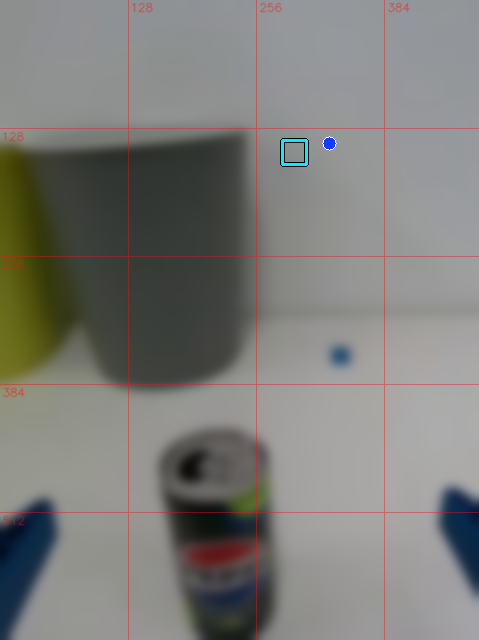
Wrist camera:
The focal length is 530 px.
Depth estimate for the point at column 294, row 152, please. 0.578 m
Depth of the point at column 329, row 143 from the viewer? 0.571 m
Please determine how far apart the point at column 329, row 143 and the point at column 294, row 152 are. 0.039 m
